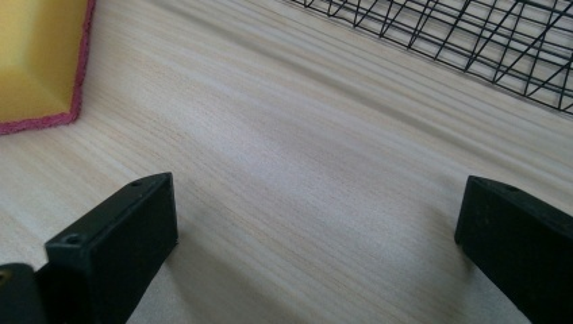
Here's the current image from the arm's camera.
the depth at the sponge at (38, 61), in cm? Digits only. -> 10.3
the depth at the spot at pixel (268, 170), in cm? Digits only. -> 11.1
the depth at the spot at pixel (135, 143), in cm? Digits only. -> 11.6
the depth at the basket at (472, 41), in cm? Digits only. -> 14.2
